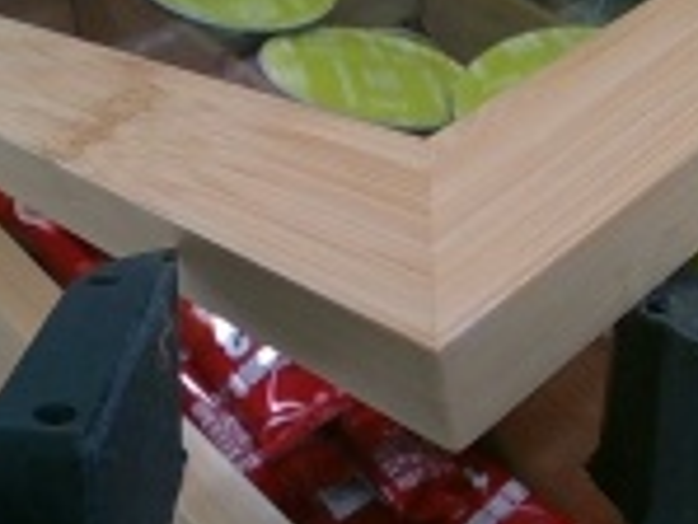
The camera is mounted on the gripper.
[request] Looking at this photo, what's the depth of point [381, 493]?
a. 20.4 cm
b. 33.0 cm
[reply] a
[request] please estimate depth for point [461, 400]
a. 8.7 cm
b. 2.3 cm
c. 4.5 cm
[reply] a
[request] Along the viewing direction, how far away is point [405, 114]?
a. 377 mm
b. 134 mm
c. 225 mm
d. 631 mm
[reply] c
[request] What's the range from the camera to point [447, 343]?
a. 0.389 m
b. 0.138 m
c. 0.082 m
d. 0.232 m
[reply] c
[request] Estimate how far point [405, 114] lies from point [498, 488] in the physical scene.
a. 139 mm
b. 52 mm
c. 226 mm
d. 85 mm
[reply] d
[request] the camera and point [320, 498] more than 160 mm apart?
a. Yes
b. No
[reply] a
